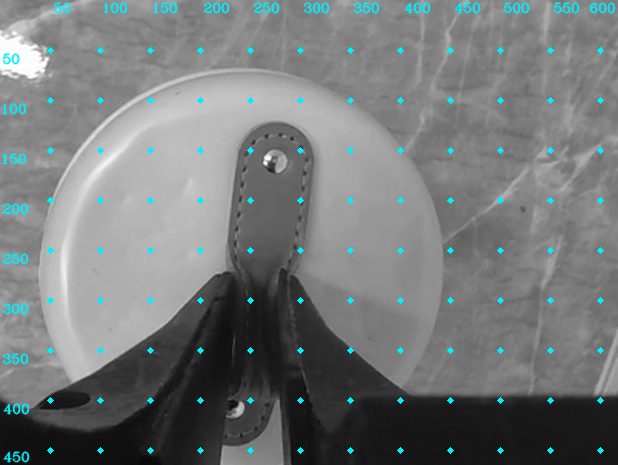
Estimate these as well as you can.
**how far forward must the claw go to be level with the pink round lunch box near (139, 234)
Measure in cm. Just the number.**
0.8

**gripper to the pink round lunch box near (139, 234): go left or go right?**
left

